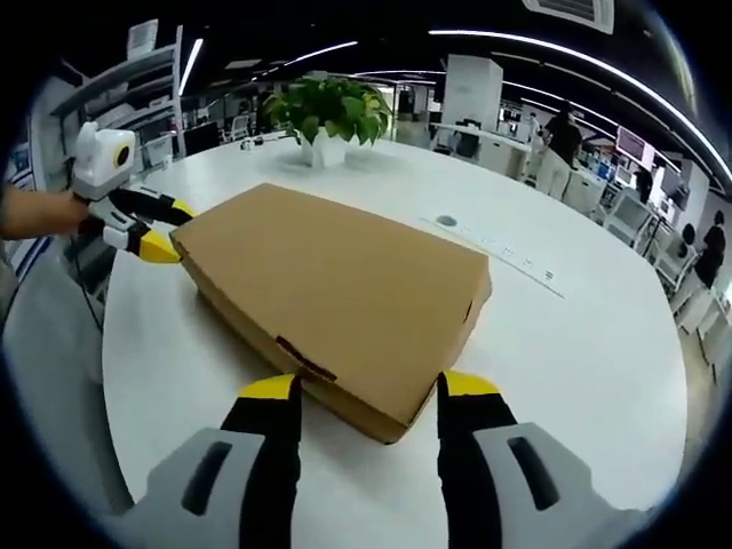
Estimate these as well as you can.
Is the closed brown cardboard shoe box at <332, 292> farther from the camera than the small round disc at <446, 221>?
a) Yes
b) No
b) No
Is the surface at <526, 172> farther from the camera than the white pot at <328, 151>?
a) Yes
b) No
a) Yes
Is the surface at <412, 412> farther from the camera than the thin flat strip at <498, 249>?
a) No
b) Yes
a) No
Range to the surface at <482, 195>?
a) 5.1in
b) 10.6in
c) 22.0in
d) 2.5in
c) 22.0in
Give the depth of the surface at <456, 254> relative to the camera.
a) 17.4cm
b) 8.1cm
a) 17.4cm
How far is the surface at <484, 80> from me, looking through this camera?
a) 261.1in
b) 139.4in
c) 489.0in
b) 139.4in
